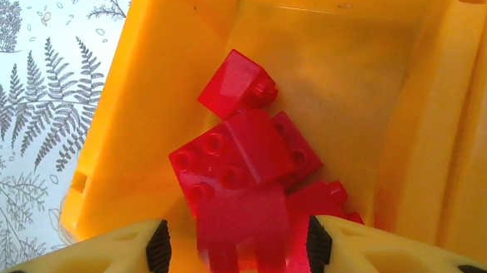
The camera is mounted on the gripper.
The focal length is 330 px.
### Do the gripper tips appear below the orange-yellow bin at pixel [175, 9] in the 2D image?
yes

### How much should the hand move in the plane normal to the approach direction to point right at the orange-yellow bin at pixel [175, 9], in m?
left by 0.027, up by 0.051

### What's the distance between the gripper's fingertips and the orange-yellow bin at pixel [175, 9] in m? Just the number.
0.098

